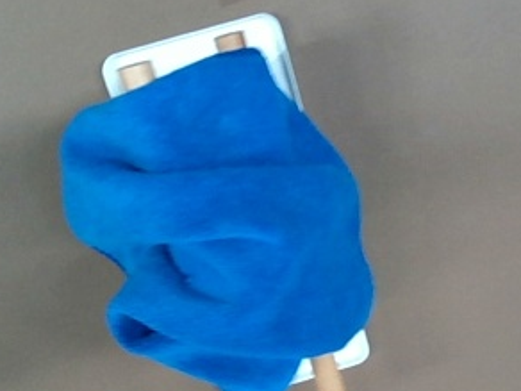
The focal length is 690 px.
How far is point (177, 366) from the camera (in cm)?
31.3
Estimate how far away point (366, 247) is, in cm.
46.5
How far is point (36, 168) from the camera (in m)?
0.413
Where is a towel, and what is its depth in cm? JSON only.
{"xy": [204, 183], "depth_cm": 28.9}
